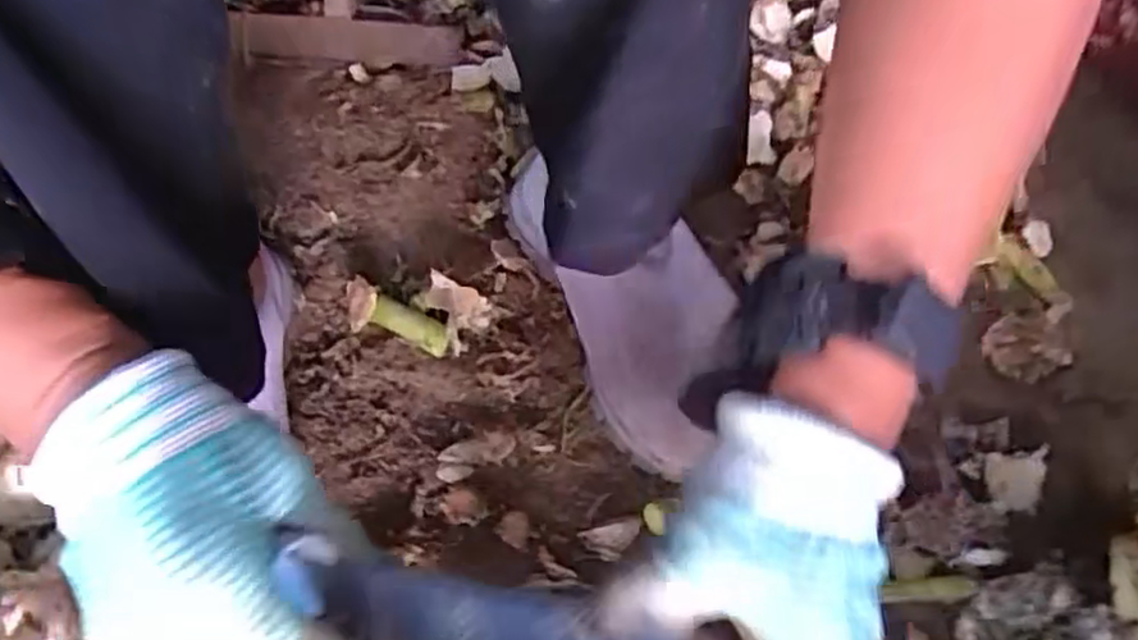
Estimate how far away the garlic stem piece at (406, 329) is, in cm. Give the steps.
Edge pixels: (375, 306), (450, 345)
Actual size ≈ 5.1 cm
Size in the image = √((450 − 375)² + (345 − 306)²) = 85 px
Focal length ≈ 850 px
Distance from the camera = focal length × actual size ÷ size in the image = 850 × 5.1 ÷ 85 = 51.0 cm
